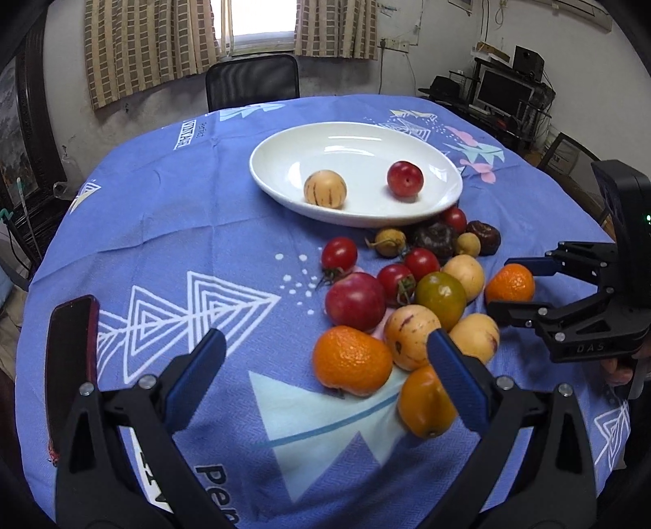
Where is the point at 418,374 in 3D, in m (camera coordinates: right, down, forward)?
(0.051, 0.063, 0.119)

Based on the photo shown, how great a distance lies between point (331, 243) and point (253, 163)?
0.464 ft

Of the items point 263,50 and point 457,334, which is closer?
point 457,334

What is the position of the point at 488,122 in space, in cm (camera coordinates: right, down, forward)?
(88.1, -74.0, 99.3)

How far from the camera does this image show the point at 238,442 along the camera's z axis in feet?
0.351

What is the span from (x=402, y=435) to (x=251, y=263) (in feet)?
0.563

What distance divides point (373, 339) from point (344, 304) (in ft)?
0.097

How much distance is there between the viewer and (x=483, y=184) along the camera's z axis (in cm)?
31.8

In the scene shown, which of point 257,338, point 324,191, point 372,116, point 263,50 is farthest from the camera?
point 263,50

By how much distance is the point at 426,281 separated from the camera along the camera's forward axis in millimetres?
162

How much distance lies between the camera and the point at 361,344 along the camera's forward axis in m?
0.124

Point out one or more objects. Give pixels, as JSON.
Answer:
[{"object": "dark phone", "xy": [70, 366]}]

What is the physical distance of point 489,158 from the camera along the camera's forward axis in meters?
0.387

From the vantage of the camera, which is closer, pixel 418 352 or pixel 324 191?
pixel 418 352

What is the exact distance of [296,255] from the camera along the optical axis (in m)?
0.212

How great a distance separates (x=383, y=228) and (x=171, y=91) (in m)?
1.353

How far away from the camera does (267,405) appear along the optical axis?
0.127 m

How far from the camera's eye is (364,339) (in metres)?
0.126
